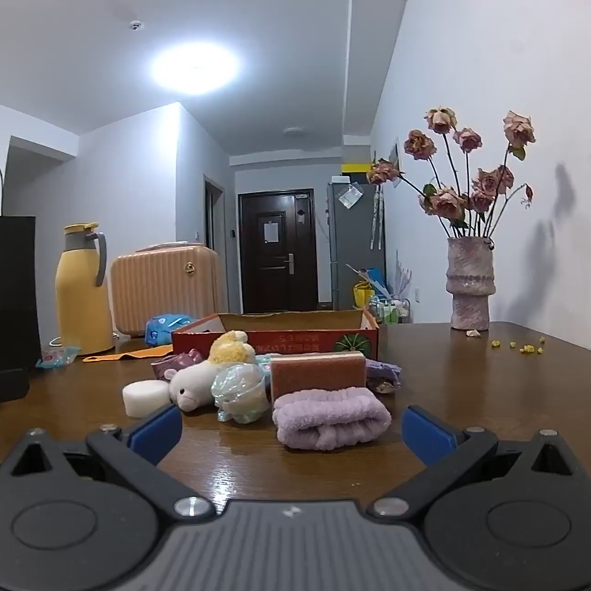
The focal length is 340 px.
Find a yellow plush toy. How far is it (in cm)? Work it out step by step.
Position in the image: (231, 348)
Edges: (170, 398), (251, 347)
Size in pixels = sqrt((251 - 170)**2 + (398 - 347)**2) = 96 px
Real size ~ 11.8 cm
Depth = focal length * real size / size in pixels = 340 * 11.8 / 96 = 41.8 cm
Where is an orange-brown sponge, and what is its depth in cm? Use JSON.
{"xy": [317, 373], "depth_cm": 33.7}
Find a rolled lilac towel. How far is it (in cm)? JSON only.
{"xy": [331, 420], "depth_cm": 28.8}
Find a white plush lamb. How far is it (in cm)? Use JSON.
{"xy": [194, 382], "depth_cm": 38.1}
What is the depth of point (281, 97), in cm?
290.6
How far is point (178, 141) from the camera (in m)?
2.84
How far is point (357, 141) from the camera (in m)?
3.60
